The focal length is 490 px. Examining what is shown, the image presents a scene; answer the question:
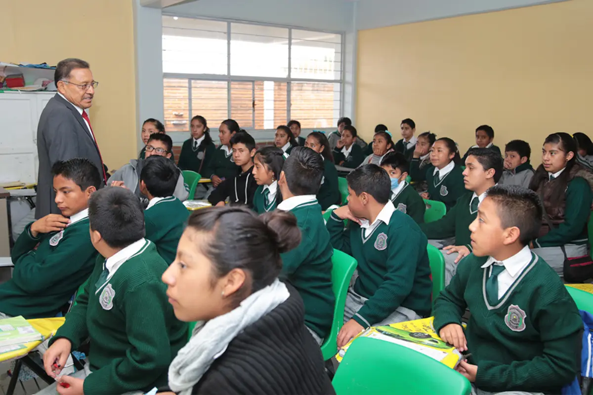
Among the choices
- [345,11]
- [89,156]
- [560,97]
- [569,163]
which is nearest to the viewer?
[89,156]

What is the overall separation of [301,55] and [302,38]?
254 mm

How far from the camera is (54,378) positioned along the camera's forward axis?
1639 millimetres

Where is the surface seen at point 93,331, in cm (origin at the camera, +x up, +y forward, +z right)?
(-44, 160, -66)

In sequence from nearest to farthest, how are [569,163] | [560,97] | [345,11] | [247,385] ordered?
[247,385], [569,163], [560,97], [345,11]

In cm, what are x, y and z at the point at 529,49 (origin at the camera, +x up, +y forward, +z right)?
(185, 609, 290)

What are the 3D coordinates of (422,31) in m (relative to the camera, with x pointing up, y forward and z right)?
(2.47, 7.29, 1.88)

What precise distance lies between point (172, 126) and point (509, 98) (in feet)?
14.8

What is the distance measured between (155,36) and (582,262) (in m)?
5.28

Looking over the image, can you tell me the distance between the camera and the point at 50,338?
1.71 metres

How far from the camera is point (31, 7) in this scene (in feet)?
17.9

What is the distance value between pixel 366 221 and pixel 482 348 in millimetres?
904

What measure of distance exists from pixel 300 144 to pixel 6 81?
3579 mm

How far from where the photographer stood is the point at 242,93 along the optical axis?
746 cm

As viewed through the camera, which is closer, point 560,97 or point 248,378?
point 248,378

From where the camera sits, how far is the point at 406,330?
1.75 meters

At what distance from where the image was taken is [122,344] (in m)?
1.55

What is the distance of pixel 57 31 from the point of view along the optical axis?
5641 millimetres

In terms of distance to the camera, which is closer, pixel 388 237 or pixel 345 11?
pixel 388 237

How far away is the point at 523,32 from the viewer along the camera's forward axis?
6.11 m

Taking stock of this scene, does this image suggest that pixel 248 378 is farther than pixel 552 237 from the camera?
No

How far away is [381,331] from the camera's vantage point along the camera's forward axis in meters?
1.67

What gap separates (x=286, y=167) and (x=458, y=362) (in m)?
1.23
